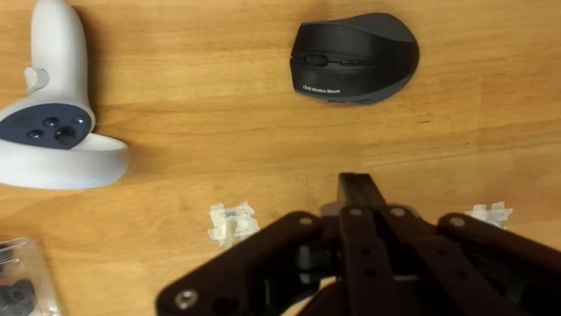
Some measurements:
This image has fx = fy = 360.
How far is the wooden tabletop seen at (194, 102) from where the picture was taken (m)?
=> It's roughly 0.305 m from the lens.
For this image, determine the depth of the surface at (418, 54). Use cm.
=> It's roughly 28.2 cm from the lens.
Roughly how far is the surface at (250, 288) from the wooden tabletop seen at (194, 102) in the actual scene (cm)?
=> Roughly 23.4 cm in a straight line.
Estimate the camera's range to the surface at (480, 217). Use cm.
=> It's about 35.3 cm away.
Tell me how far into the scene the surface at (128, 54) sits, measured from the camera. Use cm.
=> Roughly 28.9 cm.
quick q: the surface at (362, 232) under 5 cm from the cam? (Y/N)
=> N.
